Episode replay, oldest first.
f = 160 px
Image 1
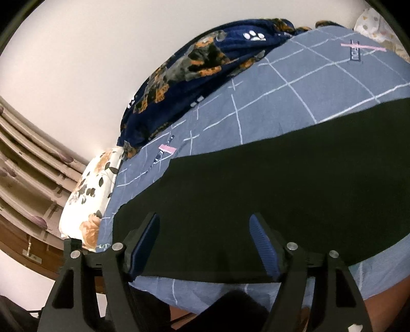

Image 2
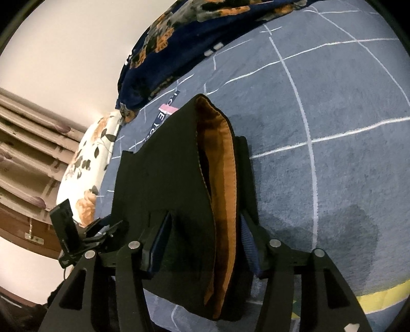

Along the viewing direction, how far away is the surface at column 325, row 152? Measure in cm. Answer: 9.2 cm.
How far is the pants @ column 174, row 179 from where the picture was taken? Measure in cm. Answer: 13.9 cm.
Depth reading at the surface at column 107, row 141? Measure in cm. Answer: 60.0 cm.
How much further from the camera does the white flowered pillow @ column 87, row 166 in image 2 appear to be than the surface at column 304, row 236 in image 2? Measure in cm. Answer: 49.8 cm.
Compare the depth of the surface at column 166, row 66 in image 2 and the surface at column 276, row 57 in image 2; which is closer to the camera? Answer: The surface at column 276, row 57 in image 2.
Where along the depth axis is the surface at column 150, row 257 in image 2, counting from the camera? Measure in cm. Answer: 6.8 cm.
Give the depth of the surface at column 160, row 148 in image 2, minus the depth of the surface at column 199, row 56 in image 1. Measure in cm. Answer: -20.4 cm.
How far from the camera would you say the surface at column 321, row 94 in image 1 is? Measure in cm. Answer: 17.7 cm.
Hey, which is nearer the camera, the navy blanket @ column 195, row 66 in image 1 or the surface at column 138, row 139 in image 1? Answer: The navy blanket @ column 195, row 66 in image 1.
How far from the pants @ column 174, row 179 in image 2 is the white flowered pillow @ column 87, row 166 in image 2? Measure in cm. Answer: 68.0 cm.
